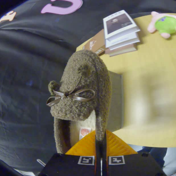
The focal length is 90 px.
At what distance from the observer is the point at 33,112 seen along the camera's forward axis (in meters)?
0.710

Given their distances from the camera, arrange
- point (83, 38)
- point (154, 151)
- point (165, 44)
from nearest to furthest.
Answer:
point (165, 44) → point (154, 151) → point (83, 38)

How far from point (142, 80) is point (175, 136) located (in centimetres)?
29.3

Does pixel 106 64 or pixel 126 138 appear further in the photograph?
pixel 106 64

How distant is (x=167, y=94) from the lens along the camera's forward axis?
0.241 meters

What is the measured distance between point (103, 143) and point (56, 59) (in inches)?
39.14

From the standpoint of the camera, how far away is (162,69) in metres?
0.267

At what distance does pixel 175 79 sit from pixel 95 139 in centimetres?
34.4

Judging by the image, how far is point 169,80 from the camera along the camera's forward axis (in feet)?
0.792

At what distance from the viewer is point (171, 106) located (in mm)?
222

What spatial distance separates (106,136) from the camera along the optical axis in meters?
0.109

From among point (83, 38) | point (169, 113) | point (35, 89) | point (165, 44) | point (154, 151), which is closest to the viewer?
point (169, 113)

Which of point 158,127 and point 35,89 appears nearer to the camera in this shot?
point 158,127

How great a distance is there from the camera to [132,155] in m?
0.055

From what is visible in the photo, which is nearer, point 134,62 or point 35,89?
point 134,62

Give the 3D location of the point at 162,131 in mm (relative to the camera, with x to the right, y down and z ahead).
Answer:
(264, 178, 223)

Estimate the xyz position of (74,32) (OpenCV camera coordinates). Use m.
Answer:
(-0.161, -0.663, 0.803)

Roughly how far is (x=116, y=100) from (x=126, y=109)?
6.8 cm

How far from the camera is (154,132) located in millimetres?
246

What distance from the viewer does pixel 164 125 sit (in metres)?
0.224

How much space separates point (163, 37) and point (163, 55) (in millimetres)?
99

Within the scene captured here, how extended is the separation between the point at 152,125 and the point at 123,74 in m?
0.288

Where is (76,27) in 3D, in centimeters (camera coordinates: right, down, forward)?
(-14.1, -68.5, 73.9)
